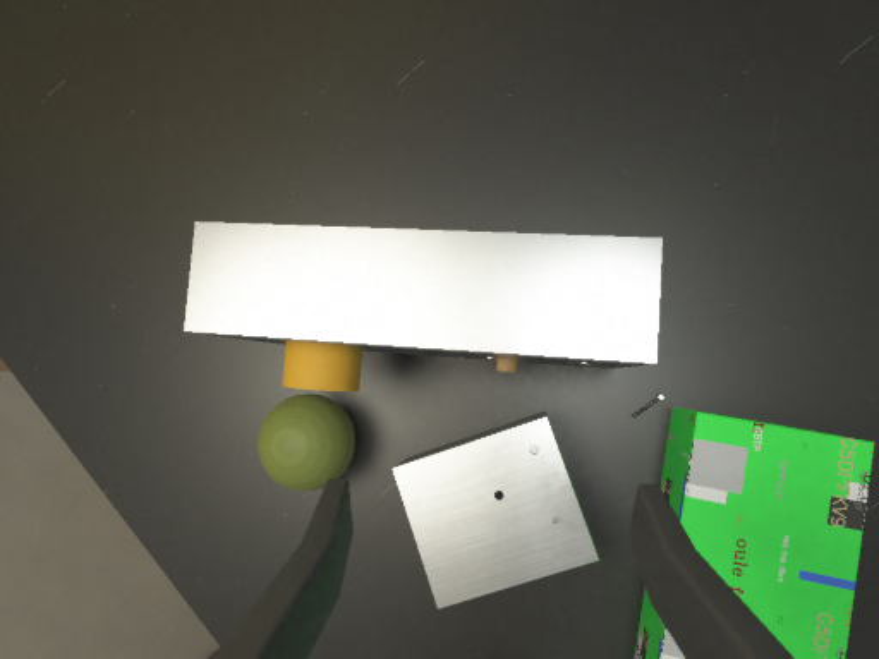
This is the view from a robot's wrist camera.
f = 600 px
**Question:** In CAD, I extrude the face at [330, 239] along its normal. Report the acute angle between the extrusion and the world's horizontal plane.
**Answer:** 90 degrees

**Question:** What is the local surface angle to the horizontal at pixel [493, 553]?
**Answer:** 0 degrees

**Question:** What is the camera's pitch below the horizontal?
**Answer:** 80 degrees

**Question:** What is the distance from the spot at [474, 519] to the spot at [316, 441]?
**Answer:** 9.6 centimeters

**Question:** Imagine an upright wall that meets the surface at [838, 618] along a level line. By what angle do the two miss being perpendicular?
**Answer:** 0 degrees

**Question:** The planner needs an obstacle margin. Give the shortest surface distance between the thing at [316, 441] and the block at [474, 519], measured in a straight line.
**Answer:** 2.8 centimeters

